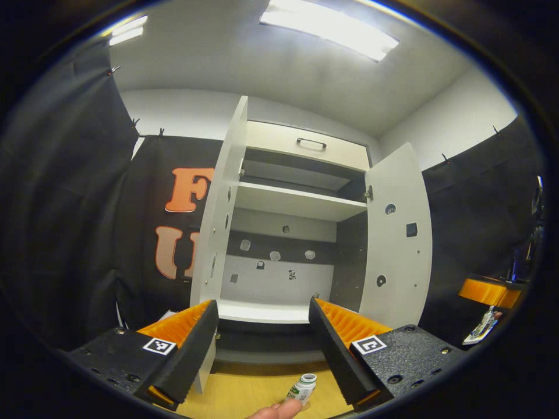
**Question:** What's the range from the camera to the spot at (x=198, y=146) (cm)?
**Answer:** about 99.6 cm

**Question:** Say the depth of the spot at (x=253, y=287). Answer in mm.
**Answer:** about 709 mm

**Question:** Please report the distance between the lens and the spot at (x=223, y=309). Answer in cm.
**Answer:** about 49.3 cm

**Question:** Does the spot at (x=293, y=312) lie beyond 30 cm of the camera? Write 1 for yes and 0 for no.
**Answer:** 1

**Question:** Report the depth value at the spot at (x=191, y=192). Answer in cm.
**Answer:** about 89.2 cm

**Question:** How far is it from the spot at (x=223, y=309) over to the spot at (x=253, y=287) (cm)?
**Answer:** about 22.5 cm

